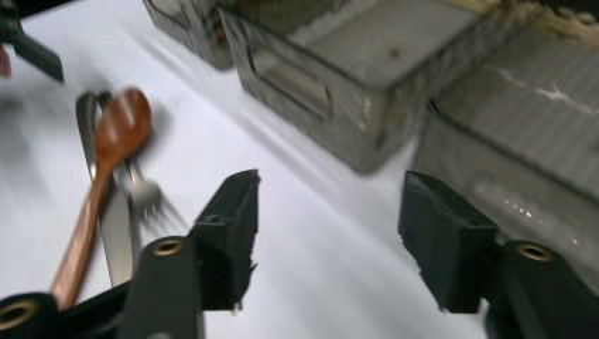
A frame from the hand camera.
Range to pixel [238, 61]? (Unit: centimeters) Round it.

It's 25 cm away.

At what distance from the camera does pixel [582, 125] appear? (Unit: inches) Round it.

Estimated at 9 in.

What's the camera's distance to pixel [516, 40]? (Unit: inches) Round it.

Looks like 11 in.

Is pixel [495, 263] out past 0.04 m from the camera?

Yes

